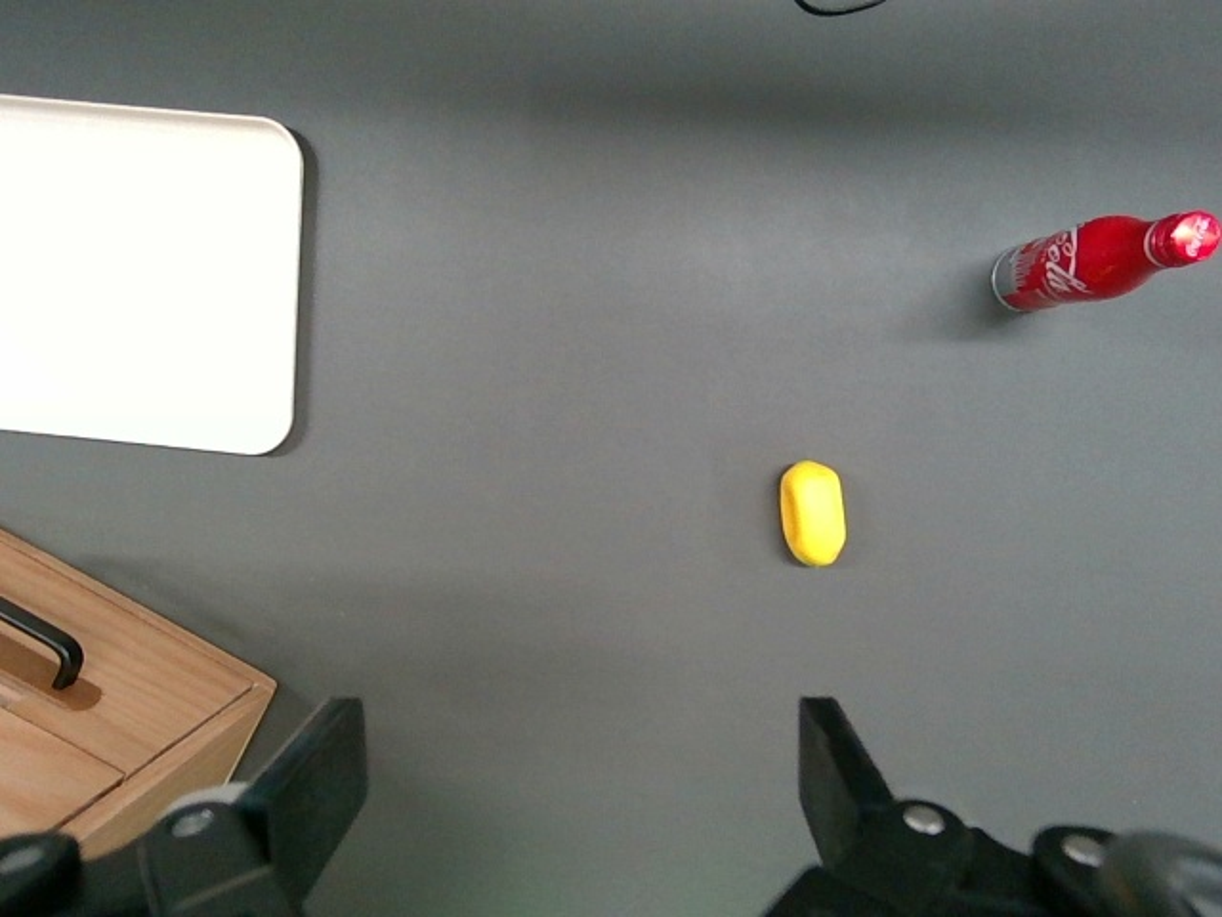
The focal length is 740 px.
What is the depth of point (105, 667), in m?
0.508
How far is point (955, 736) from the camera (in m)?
0.608
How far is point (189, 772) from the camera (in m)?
0.485
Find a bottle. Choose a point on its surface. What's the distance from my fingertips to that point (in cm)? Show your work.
Where the fingertips would meet: pixel (573, 712), depth ≈ 15.5 cm
Bottle: pixel (1100, 258), depth ≈ 44.0 cm
Ahead = object depth − fingertip depth = 44.0 − 15.5 = 28.5 cm
Right of the fingertips ≈ 30.1 cm
Down from the fingertips ≈ -17.5 cm
Straight-line distance = √(ahead² + right² + down²) = √(28.5² + 30.1² + (-17.5)²) = 45.0 cm
